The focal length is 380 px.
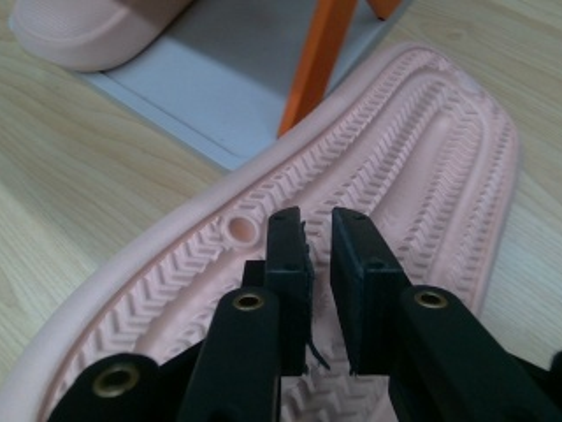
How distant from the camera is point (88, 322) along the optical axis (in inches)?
4.25

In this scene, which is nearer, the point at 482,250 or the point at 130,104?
the point at 482,250

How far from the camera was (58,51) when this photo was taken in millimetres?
236

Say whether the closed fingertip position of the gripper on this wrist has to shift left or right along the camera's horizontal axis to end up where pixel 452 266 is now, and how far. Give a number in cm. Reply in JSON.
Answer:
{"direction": "right", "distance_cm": 7.2}

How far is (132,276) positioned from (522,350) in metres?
0.178

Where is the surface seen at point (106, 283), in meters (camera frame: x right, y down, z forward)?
(-0.054, 0.023, 0.118)

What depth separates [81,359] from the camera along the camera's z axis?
102 mm

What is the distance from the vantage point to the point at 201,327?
11.9cm

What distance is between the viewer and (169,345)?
11.3 cm

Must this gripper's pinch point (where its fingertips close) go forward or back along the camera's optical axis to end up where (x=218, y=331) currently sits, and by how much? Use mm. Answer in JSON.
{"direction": "back", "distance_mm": 48}

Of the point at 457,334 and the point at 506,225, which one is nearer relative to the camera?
the point at 457,334

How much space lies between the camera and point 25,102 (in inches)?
10.47

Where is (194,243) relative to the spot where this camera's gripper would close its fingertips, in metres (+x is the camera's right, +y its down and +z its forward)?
(-0.041, 0.005, 0.025)

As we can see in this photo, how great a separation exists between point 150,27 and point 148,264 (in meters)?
0.195

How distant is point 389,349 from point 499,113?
195 millimetres

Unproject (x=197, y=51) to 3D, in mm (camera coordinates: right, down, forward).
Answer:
(-56, -107, 256)

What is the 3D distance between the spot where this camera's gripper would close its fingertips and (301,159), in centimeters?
7.0

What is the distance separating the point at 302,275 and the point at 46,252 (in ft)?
0.666

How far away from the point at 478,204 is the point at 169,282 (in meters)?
0.159

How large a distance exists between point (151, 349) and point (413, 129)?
0.552 ft

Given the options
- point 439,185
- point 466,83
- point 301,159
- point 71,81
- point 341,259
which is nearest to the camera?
point 341,259

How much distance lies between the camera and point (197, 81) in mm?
246

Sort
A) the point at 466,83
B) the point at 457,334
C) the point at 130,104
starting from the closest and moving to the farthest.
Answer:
1. the point at 457,334
2. the point at 466,83
3. the point at 130,104

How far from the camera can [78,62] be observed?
24.4 cm

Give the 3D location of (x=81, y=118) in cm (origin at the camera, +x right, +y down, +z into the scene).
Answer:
(-13.4, -6.2, 25.6)

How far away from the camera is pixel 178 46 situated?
260 mm

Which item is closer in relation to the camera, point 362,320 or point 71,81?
point 362,320
